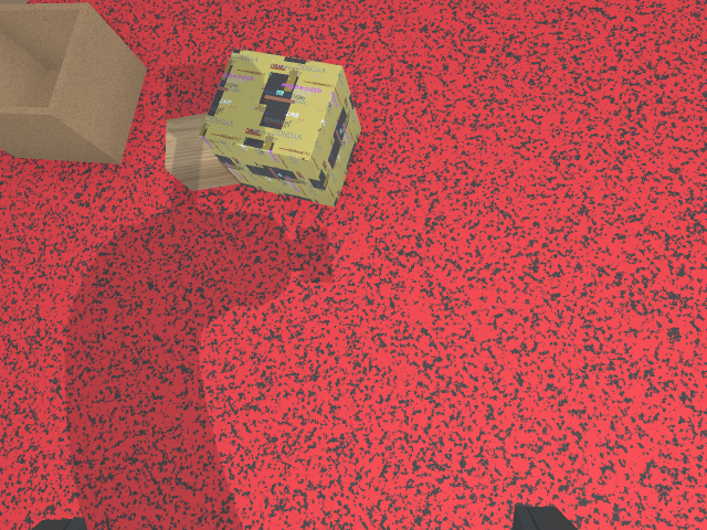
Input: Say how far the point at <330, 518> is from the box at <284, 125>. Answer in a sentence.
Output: The distance is about 298 millimetres.
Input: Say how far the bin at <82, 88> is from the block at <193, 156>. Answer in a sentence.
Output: The distance is about 120 millimetres.
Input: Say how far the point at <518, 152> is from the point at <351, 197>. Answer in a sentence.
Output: The distance is about 149 millimetres.
